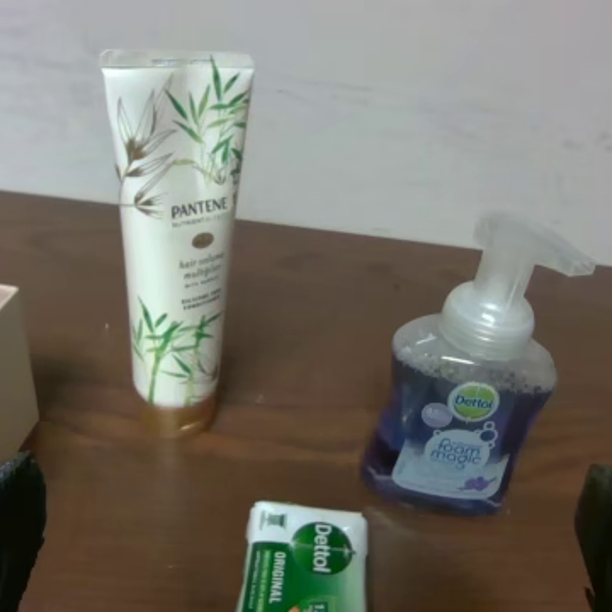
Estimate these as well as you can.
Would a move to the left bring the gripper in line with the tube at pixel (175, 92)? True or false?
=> true
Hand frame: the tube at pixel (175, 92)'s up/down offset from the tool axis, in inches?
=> 2.2 in up
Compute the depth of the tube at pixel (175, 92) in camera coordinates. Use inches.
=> 9.5 in
